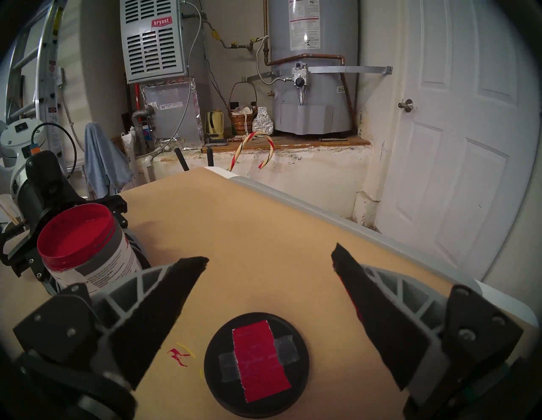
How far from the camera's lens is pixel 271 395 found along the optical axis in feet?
0.359

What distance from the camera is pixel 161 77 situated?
105.2cm

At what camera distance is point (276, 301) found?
0.179 m

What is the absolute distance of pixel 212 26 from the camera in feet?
4.736

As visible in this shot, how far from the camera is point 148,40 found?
93.8 centimetres

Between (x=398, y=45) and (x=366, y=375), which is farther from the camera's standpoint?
(x=398, y=45)

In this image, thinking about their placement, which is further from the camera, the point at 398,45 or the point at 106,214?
the point at 398,45

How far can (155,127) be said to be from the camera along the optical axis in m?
1.326

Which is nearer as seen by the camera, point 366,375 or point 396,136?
point 366,375

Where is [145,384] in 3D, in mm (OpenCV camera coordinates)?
(-86, 127, 115)

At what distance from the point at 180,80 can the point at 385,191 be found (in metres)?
1.487

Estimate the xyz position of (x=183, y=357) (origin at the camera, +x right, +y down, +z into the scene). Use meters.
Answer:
(-0.063, 0.113, 0.136)

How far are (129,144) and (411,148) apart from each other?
1.678 metres

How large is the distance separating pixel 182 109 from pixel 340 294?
4.731ft

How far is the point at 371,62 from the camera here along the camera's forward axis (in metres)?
1.203

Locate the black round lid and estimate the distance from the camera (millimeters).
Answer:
(257, 363), 126 millimeters

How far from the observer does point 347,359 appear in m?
0.133

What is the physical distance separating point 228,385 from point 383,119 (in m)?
1.491
